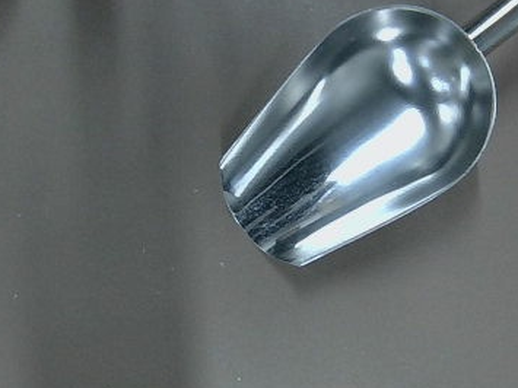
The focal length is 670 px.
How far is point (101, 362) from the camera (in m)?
0.371
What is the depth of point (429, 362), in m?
0.367
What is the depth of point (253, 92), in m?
0.374
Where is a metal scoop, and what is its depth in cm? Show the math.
Location: (377, 124)
Edge pixels: (376, 9), (492, 124)
Span in the image = sqrt((492 - 376)^2 + (124 - 9)^2) = 163 px
Physical span ≈ 8.1 cm
Depth = focal length * physical span / span in the image = 670 * 8.1 / 163 = 33.3 cm
